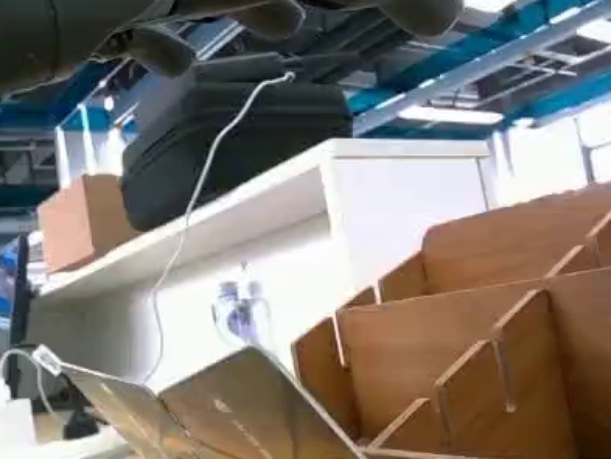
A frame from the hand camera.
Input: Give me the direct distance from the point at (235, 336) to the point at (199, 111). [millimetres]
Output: 396 millimetres.
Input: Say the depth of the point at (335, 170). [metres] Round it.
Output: 0.55 metres.
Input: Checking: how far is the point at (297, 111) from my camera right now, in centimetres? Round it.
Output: 72 centimetres.
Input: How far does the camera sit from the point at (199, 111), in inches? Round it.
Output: 27 inches.
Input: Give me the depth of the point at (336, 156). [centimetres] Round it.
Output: 55 centimetres.
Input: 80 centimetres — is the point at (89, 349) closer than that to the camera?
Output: No.
